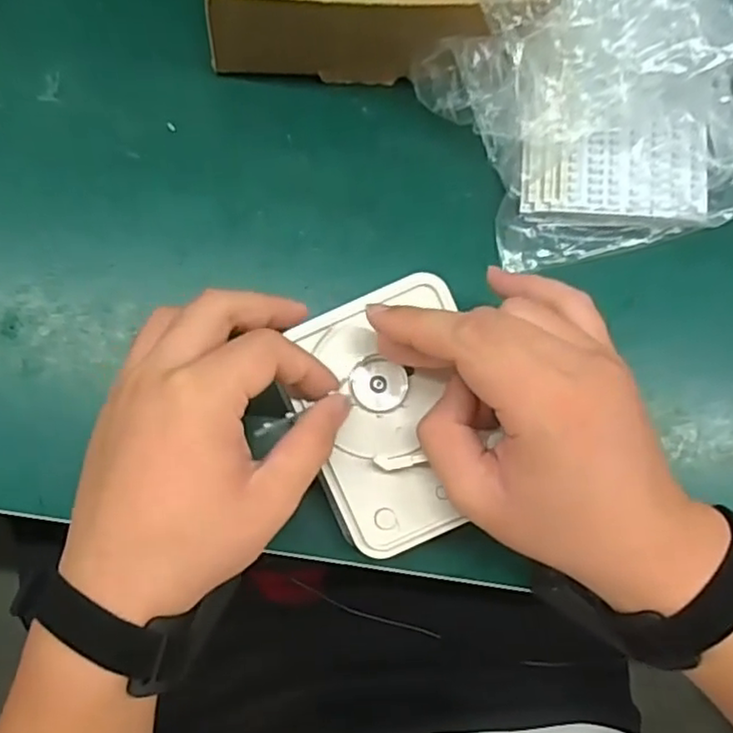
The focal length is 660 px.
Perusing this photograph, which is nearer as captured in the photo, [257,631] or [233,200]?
[233,200]

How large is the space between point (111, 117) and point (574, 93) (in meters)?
0.248

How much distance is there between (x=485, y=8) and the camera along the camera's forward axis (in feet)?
1.120

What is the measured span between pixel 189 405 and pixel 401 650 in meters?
0.308

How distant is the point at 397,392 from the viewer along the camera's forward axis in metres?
0.341

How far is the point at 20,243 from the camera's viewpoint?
358 millimetres

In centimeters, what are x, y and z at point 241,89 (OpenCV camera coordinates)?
(-7.6, -15.3, 39.3)

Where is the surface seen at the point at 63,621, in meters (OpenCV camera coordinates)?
(-0.122, 0.102, 0.234)

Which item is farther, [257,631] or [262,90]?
[257,631]

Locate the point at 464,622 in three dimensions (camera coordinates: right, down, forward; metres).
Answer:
(0.068, 0.194, 0.479)

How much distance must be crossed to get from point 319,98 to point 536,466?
9.74 inches

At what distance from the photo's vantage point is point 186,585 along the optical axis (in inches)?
9.84

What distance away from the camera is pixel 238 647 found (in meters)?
0.429

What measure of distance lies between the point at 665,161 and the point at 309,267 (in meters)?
0.205

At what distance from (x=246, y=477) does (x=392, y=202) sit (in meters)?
0.200

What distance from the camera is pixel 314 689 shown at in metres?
0.443

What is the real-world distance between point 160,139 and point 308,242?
0.102 m

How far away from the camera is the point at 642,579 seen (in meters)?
0.293

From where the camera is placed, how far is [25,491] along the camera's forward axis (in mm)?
345

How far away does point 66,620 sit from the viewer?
234mm
